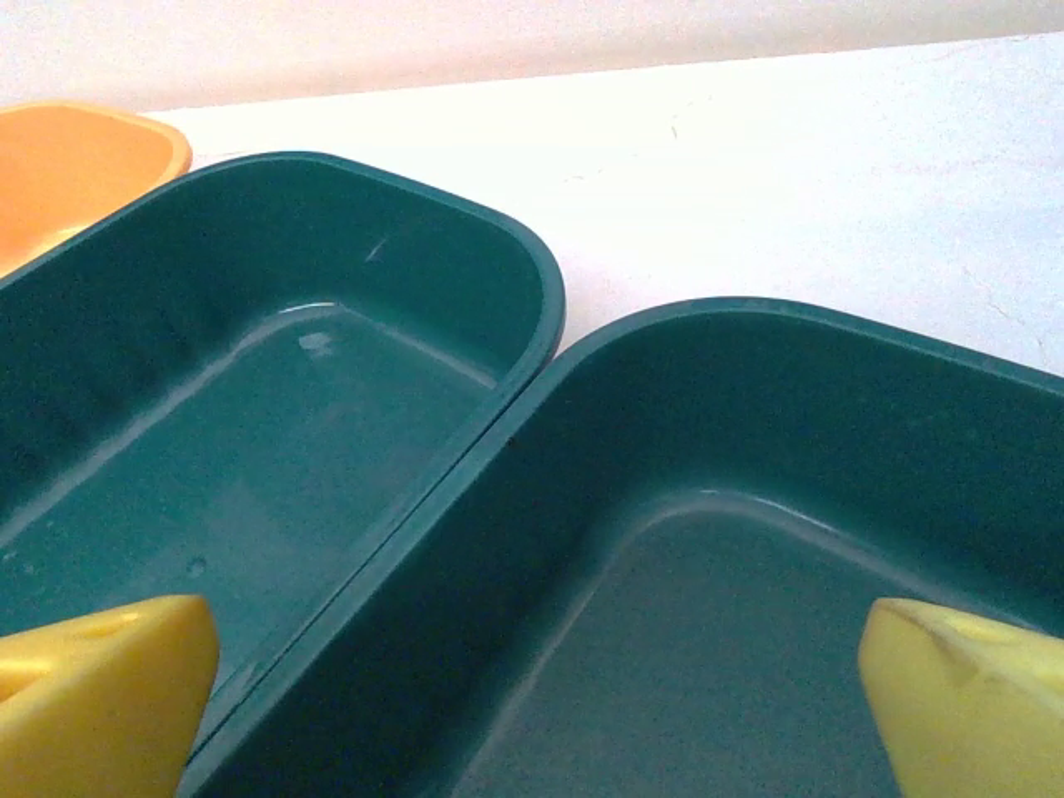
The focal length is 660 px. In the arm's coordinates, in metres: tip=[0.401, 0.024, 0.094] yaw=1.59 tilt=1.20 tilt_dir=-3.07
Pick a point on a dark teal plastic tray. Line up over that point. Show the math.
Dark teal plastic tray: at (622, 602)
Going straight down, the gripper lands at: (576, 762)
Gap right in the image ≈ 0.014 m
Gap up in the image ≈ 0.038 m
Image right, in the arm's axes = (cos(yaw), sin(yaw)) = (cos(1.59), sin(1.59)) = (-0.019, 1.000)
Image up, in the arm's axes = (-sin(yaw), cos(yaw)) = (-1.000, -0.019)
Move = gap right · image right + gap up · image up = 0.014 · (-0.019, 1.000) + 0.038 · (-1.000, -0.019) = (-0.038, 0.013) m
New position = tip + move = (0.401, 0.024) + (-0.038, 0.013) = (0.363, 0.037) m
Length of the move = √((-0.038)² + 0.013²) = 0.040 m
Lined up before moving (within 0.02 m)? 0.040 ≥ 0.02, so no
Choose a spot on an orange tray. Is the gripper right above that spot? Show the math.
Orange tray: at (78, 162)
Going straight down, the gripper lands at: (576, 762)
Gap right in the image ≈ -0.228 m
Gap up in the image ≈ 0.254 m
Image right, in the arm's axes = (cos(yaw), sin(yaw)) = (cos(1.59), sin(1.59)) = (-0.019, 1.000)
Image up, in the arm's axes = (-sin(yaw), cos(yaw)) = (-1.000, -0.019)
Move = gap right · image right + gap up · image up = -0.228 · (-0.019, 1.000) + 0.254 · (-1.000, -0.019) = (-0.250, -0.233) m
New position = tip + move = (0.401, 0.024) + (-0.250, -0.233) = (0.151, -0.209) m
Length of the move = √((-0.250)² + (-0.233)²) = 0.342 m
Lined up (within 0.02 m)? 0.342 ≥ 0.02, so no
